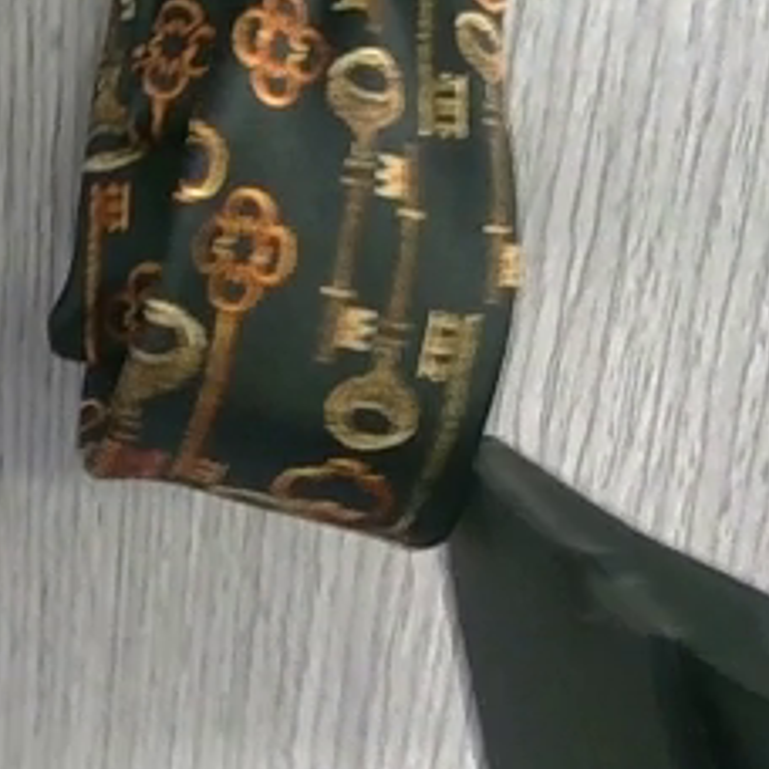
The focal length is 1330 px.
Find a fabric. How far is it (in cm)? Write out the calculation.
Pixel: (281, 311)
Edge pixels: (93, 120), (509, 184)
Size in the image = √((509 − 93)² + (184 − 120)²) = 421 px
Physical size ≈ 4.4 cm
Distance = focal length × physical size ÷ size in the image = 1330 × 4.4 ÷ 421 = 13.9 cm
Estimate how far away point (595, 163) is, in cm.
17.0
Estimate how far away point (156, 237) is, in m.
0.130
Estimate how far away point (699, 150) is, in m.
0.169
